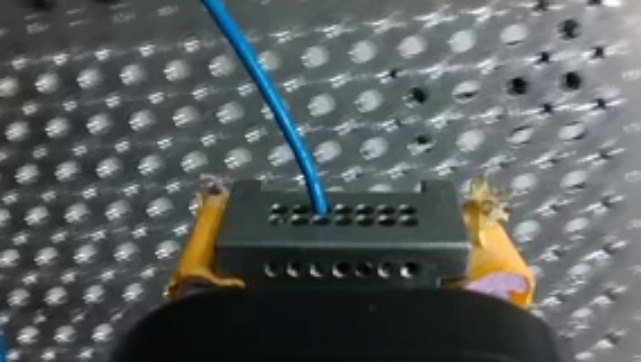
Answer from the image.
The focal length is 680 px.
The estimated depth of the connector @ <338, 230> from the camera is 4.5 inches.
Of point <262, 318> and point <601, 52>, the one nearer the lens is point <262, 318>.
In camera coordinates, point <313, 360> has a depth of 3.0 inches.
The segment joining point <66, 264> and the connector @ <338, 230> has a length of 9.8 inches.
The segment joining point <313, 360> and point <529, 16> has a length of 9.2 inches.
